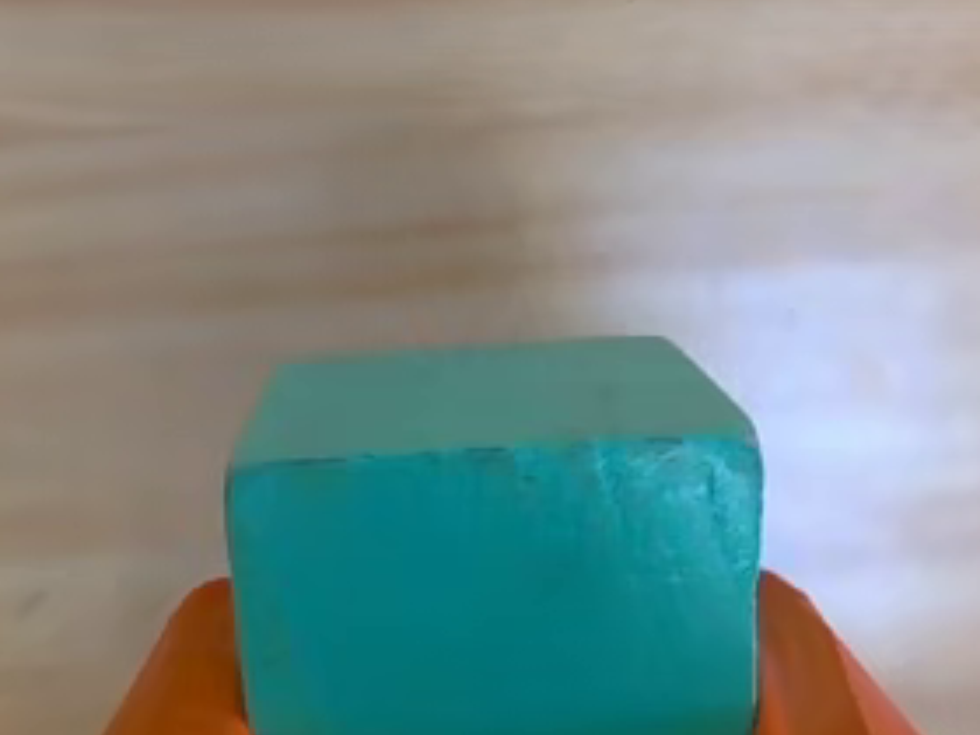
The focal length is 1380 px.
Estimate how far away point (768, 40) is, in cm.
17.8
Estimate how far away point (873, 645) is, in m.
0.203
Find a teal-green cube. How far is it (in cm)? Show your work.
Location: (491, 540)
Opposite edges: (241, 641), (755, 616)
Size in the image = √((755 − 241)² + (641 − 616)²) = 515 px
True size ≈ 4.2 cm
Distance from the camera = focal length × true size / size in the image = 1380 × 4.2 / 515 = 11.3 cm
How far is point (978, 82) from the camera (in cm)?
17.8
